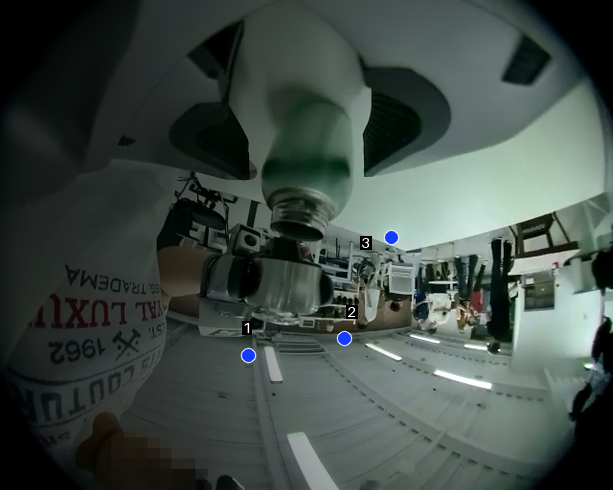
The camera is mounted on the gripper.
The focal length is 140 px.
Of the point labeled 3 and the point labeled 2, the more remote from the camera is the point labeled 2.
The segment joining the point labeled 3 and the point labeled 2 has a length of seventeen feet.
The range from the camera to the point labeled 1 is nine feet.
